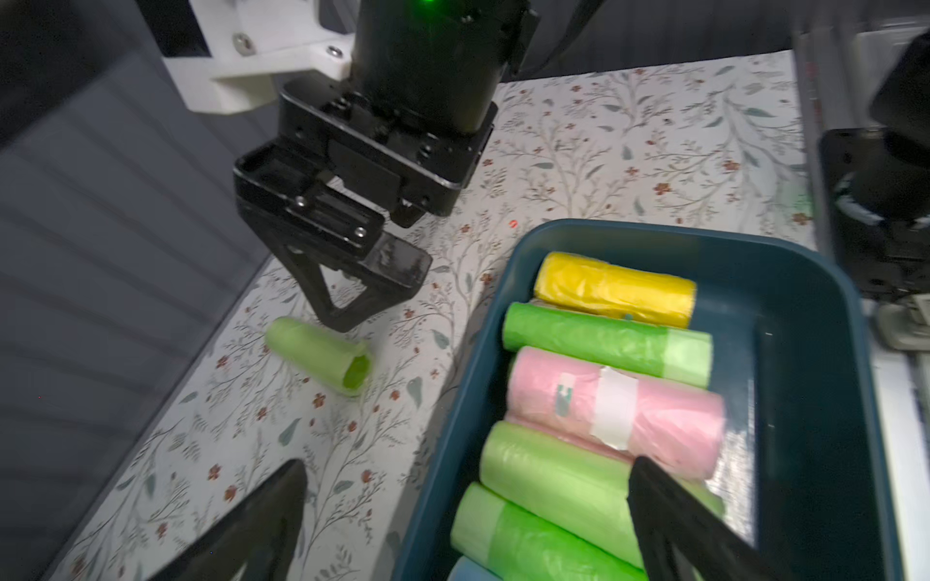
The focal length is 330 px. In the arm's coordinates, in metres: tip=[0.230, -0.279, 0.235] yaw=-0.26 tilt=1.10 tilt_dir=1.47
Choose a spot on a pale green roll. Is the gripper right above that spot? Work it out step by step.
Pale green roll: pixel (569, 485)
Where the gripper would land: (532, 505)
Gap right in the picture ≈ 0.025 m
Gap up in the picture ≈ 0.009 m
Picture right, in the arm's axes = (cos(yaw), sin(yaw)) = (cos(-0.26), sin(-0.26)) = (0.966, -0.257)
Picture up, in the arm's axes = (-sin(yaw), cos(yaw)) = (0.257, 0.966)
Move = gap right × picture right + gap up × picture up = 0.025 × (0.966, -0.257) + 0.009 × (0.257, 0.966) = (0.026, 0.002) m
Target = tip + move = (0.230, -0.279) + (0.026, 0.002) = (0.256, -0.277) m
Distance to move = √(0.026² + 0.002²) = 0.026 m
Lined up (within 0.02 m)? 0.026 ≥ 0.02, so no
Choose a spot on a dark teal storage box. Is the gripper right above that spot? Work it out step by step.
Dark teal storage box: pixel (780, 309)
Where the gripper would land: (532, 505)
Gap right in the picture ≈ 0.213 m
Gap up in the picture ≈ 0.129 m
Picture right, in the arm's axes = (cos(yaw), sin(yaw)) = (cos(-0.26), sin(-0.26)) = (0.966, -0.257)
Picture up, in the arm's axes = (-sin(yaw), cos(yaw)) = (0.257, 0.966)
Move = gap right × picture right + gap up × picture up = 0.213 × (0.966, -0.257) + 0.129 × (0.257, 0.966) = (0.239, 0.070) m
Target = tip + move = (0.230, -0.279) + (0.239, 0.070) = (0.469, -0.209) m
Distance to move = √(0.239² + 0.070²) = 0.249 m
Lined up (within 0.02 m)? 0.249 ≥ 0.02, so no
